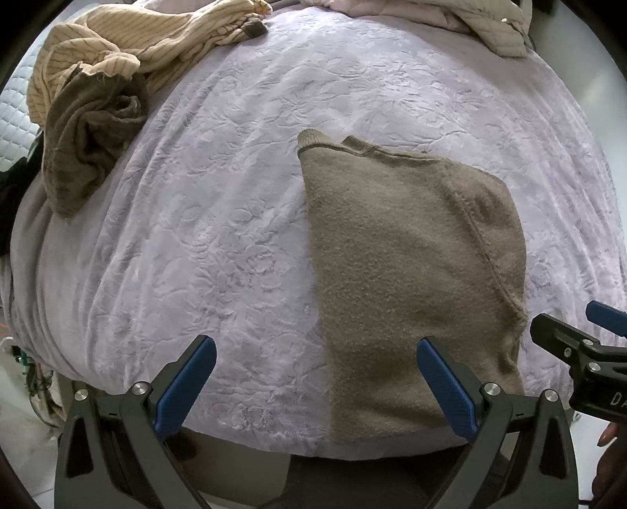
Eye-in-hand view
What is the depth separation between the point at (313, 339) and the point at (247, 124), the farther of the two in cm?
6.4
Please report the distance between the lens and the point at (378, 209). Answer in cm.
22.4
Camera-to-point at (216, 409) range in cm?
22.2
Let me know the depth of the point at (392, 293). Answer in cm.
20.5
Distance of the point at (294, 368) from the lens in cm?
22.0
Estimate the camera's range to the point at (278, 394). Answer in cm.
21.8
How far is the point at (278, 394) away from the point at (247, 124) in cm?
34.1
